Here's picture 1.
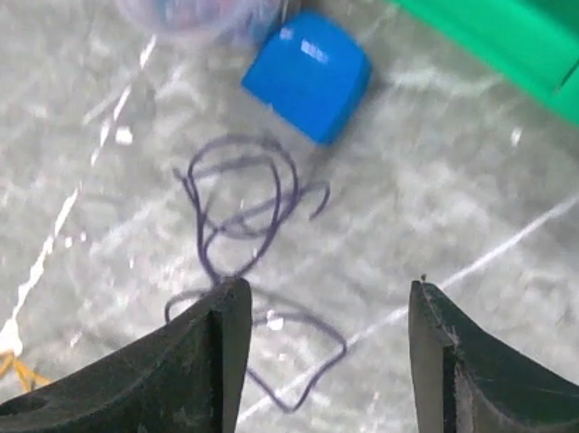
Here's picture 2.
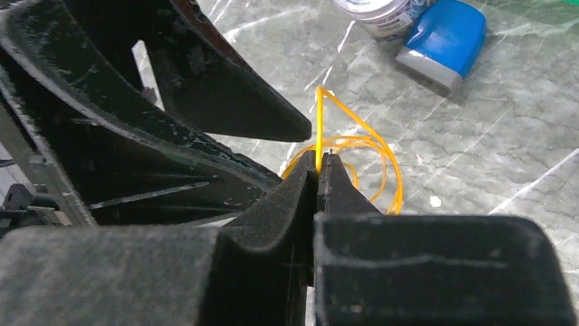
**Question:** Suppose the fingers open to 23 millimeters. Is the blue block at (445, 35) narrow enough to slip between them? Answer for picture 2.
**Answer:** nope

